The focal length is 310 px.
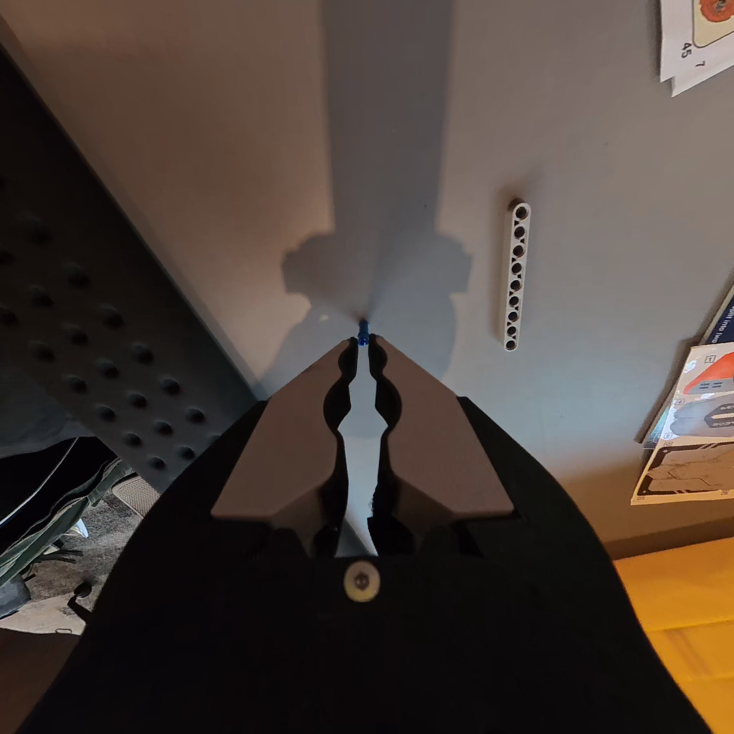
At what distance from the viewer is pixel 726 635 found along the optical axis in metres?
0.20

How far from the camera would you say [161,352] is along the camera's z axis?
160 mm

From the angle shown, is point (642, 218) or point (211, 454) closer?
point (211, 454)

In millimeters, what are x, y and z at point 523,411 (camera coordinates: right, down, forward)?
(99, 28, 195)

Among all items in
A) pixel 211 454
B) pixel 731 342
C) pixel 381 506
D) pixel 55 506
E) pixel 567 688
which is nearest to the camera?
pixel 567 688

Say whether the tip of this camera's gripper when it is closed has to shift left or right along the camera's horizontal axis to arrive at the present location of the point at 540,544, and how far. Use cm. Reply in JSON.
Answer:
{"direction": "right", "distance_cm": 3.5}

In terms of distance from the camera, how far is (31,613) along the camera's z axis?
1.67 metres

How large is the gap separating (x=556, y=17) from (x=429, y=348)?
5.42 inches

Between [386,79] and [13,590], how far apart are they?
6.388 ft

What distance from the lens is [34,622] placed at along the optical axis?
1694mm

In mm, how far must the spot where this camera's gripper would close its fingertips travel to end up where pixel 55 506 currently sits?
493

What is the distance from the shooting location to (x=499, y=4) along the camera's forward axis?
11.1 centimetres

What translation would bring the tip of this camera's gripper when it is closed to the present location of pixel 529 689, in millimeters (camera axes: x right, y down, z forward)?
(23, 55, -113)

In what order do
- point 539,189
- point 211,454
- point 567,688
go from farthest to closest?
point 539,189 → point 211,454 → point 567,688

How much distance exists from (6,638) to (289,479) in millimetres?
756

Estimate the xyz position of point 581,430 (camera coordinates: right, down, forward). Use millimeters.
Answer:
(140, 41, 200)

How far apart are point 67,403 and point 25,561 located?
493 mm

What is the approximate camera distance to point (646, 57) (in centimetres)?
11.7

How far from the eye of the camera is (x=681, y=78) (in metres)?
0.12

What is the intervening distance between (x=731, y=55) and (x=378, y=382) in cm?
17.9

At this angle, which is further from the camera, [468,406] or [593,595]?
[468,406]

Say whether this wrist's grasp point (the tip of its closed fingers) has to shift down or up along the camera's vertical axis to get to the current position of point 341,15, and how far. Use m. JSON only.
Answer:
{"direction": "up", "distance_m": 0.117}

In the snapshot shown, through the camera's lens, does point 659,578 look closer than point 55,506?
Yes

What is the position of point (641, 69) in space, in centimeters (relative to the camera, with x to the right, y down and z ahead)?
(10.5, -11.4, 11.8)

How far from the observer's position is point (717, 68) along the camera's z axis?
0.383 feet

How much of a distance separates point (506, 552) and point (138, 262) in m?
0.18

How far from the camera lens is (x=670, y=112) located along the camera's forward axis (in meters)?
0.12
